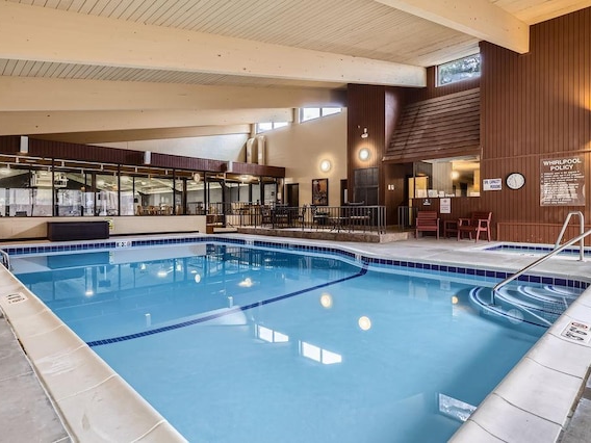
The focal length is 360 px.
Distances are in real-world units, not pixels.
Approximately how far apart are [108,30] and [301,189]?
10.5 metres

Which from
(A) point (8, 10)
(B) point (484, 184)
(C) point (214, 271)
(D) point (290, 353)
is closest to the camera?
(D) point (290, 353)

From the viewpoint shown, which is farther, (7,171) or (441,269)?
(7,171)

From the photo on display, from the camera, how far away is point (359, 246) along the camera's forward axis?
302 inches

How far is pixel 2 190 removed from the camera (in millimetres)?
9909

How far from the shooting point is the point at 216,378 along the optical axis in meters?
2.40

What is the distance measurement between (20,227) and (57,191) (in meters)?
1.35

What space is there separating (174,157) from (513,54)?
1031cm

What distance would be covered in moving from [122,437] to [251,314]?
2.48m

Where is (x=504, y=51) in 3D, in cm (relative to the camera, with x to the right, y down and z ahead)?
(484, -394, 822)

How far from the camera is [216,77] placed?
26.7 ft

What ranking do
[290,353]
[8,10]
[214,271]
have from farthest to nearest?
[214,271], [8,10], [290,353]

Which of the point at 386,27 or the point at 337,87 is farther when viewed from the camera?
the point at 337,87

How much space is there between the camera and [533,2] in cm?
661

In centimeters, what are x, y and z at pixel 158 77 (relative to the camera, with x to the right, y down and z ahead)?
(-290, -306, 765)

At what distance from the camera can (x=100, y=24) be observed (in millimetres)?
5136

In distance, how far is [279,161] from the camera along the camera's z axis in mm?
16124

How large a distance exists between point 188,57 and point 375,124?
265 inches

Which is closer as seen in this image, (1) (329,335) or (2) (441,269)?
(1) (329,335)

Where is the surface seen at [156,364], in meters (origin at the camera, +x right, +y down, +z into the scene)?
(-1.00, 1.03, 2.61)

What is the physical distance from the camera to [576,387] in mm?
1558

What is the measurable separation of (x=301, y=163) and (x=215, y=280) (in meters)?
10.2

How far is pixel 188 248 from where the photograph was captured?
9.91 metres
